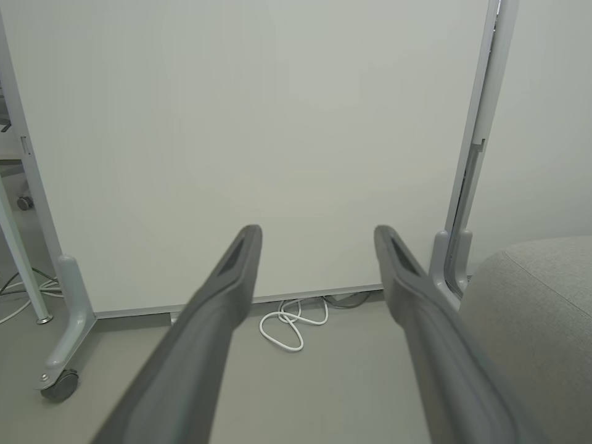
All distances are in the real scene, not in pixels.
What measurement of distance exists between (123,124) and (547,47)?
97.4 cm

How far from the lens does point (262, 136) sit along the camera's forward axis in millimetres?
666

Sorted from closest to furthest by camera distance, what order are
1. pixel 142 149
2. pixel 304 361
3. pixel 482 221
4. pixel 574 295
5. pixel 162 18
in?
pixel 574 295, pixel 162 18, pixel 142 149, pixel 304 361, pixel 482 221

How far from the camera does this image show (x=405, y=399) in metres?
0.628

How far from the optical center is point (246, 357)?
0.750 metres

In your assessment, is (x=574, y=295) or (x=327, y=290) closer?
(x=574, y=295)

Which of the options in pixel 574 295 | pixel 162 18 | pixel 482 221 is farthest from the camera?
pixel 482 221

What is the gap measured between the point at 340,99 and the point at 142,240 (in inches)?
21.83

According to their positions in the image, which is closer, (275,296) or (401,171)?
(401,171)

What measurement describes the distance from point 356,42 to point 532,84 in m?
0.469

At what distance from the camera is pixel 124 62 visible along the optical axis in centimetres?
58.3

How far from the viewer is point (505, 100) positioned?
2.246ft

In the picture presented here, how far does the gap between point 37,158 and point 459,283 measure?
1.082 meters

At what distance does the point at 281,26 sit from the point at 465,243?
744 millimetres

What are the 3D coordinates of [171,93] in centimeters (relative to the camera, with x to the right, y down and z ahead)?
(-24.4, -25.5, 61.3)

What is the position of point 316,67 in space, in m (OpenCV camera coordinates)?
(0.044, -0.324, 0.619)

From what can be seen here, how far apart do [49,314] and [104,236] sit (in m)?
0.393

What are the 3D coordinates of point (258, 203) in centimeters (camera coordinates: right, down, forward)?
(-8.6, -4.3, 72.8)

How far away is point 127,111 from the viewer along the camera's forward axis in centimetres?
61.9

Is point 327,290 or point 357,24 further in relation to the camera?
point 327,290

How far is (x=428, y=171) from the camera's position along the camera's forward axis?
0.745m

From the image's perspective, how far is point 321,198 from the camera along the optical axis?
740 millimetres

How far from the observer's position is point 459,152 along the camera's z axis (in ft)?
2.403
